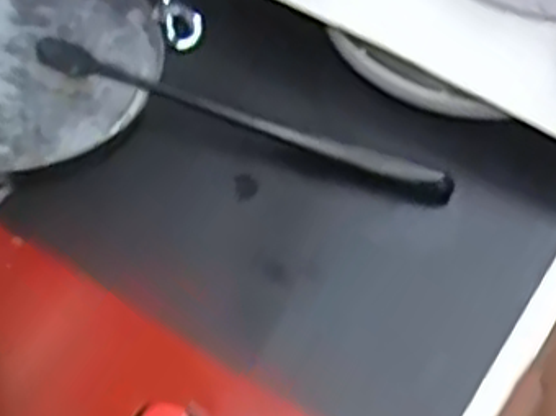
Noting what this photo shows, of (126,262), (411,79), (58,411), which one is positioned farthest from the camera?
(411,79)

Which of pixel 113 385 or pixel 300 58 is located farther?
pixel 300 58

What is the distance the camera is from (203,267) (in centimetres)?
36.5

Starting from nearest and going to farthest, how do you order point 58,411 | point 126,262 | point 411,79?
point 58,411
point 126,262
point 411,79

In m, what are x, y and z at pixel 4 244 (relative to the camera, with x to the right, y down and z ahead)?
(-0.085, 0.011, 0.304)

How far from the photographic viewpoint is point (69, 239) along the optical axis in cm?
37.3

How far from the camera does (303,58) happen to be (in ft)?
1.414

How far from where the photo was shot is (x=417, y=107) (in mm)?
412

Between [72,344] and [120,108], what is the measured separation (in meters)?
0.148

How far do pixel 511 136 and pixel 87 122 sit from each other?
0.170m

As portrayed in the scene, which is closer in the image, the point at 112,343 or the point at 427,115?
the point at 112,343

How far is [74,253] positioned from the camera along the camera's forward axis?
37.0 cm

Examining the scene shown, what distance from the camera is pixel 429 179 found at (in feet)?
1.264

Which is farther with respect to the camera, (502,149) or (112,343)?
(502,149)

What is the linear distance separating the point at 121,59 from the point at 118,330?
168 mm

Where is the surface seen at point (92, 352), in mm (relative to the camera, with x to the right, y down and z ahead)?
(-53, 41, 281)

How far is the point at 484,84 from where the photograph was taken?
869 millimetres

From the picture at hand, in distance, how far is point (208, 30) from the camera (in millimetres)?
432

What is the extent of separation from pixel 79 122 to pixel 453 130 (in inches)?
6.02

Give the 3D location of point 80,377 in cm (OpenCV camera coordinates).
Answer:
(-5.5, 4.8, 27.6)

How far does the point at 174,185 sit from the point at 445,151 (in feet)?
0.364

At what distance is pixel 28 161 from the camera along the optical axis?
382mm

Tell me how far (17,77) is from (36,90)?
11mm
